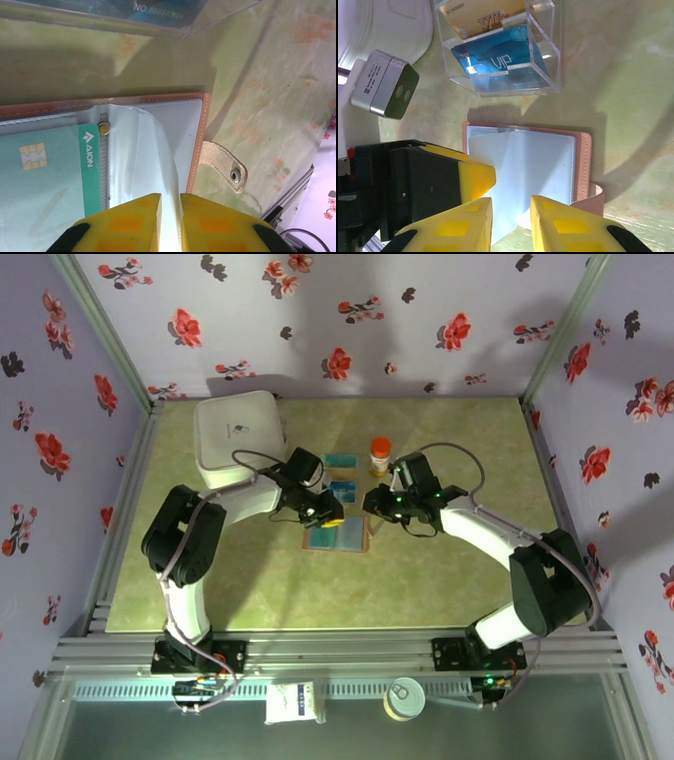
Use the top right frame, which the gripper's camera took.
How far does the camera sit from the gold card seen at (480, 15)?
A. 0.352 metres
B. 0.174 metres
B
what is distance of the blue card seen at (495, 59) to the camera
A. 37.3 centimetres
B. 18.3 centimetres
B
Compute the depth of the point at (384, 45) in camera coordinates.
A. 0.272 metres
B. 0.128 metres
A
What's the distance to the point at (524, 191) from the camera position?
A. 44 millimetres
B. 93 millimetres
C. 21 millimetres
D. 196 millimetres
D
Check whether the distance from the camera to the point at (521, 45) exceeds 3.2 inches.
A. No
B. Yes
B
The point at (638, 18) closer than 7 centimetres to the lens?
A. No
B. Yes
A
